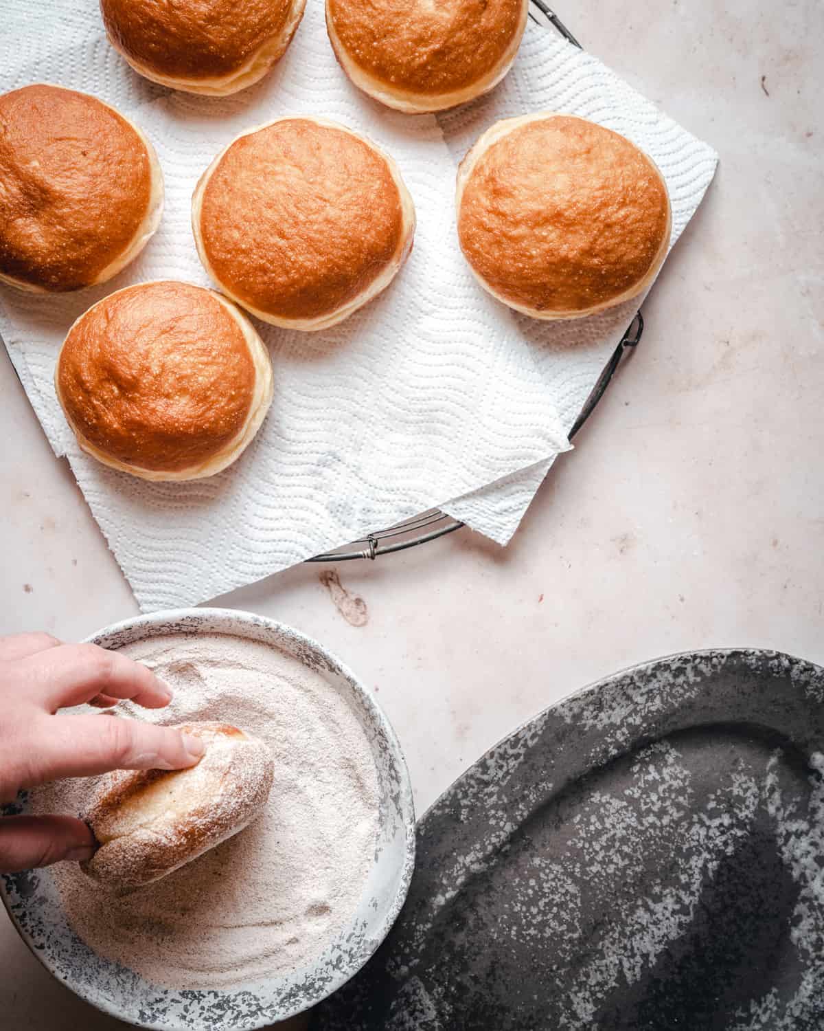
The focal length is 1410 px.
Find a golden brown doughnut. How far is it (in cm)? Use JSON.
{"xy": [303, 222], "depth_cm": 55.8}
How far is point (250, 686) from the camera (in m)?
0.55
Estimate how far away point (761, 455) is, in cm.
61.1
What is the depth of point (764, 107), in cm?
60.2
